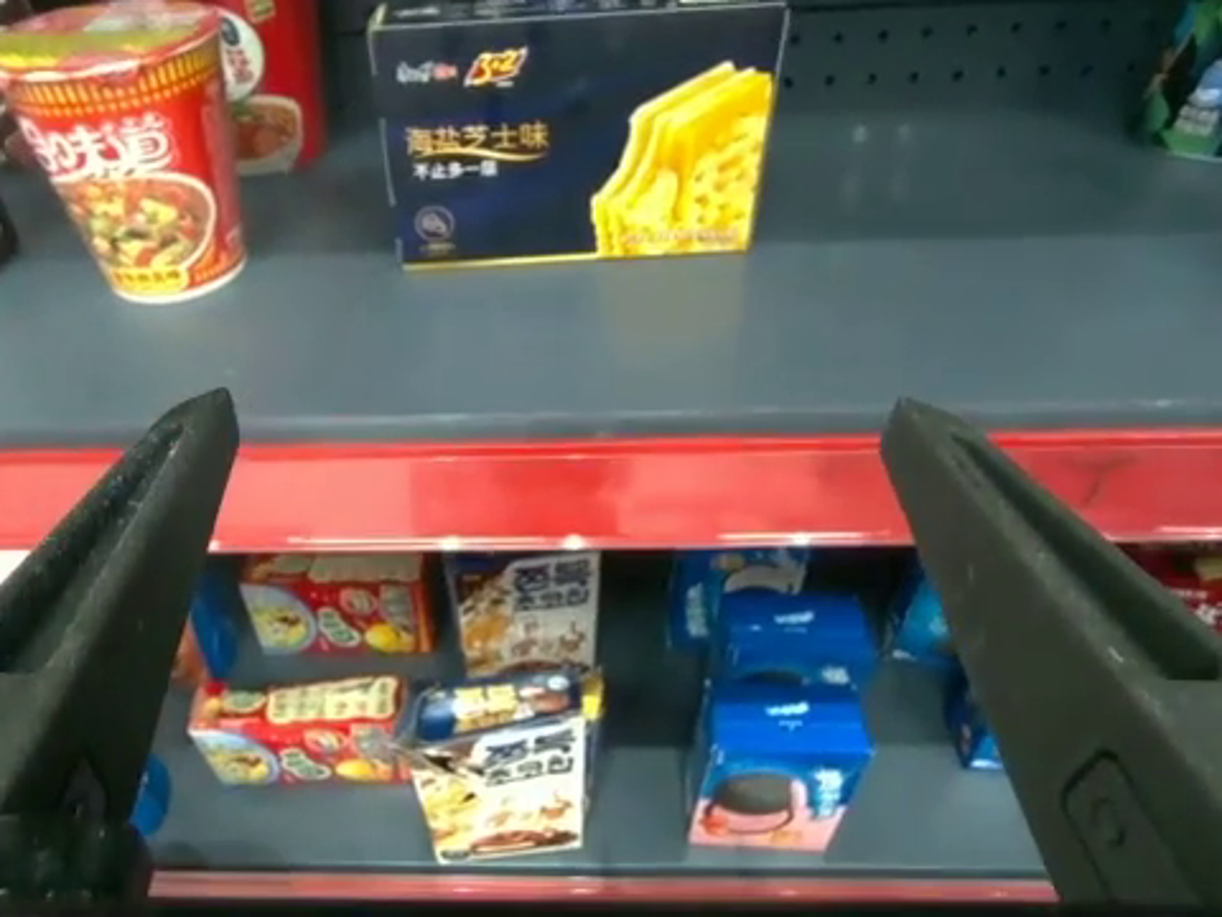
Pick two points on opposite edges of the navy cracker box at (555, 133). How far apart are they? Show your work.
Real size ≈ 14.8 cm
Endpoints: (383, 133), (767, 133)
Size in the image = 767 - 383 = 384 px
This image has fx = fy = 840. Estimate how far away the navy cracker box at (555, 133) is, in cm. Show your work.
Depth = focal length × real size / size in the image = 840 × 14.8 / 384 = 32.4 cm
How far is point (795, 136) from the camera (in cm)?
44.9
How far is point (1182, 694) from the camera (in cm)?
7.4
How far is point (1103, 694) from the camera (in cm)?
7.8
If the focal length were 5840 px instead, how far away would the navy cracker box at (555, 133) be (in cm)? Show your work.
Depth = focal length × real size / size in the image = 5840 × 14.8 / 384 = 225.1 cm
